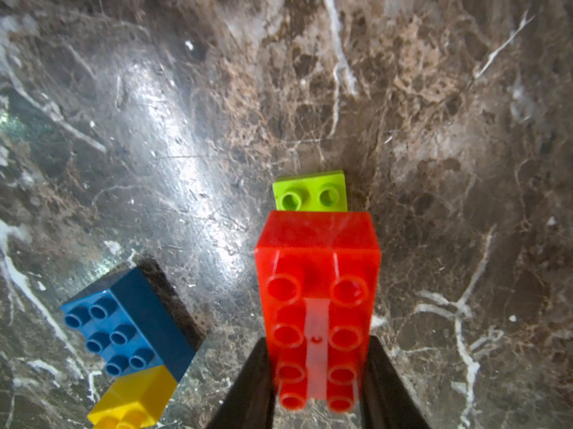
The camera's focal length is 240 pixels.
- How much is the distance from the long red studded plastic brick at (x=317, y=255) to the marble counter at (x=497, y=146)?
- 3.9 inches.
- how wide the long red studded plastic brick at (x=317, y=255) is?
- 1.2 inches.
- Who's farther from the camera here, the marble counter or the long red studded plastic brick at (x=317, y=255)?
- The marble counter.
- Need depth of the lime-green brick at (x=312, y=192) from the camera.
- 4.2 inches.
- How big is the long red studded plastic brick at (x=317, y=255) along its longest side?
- 2.5 inches.
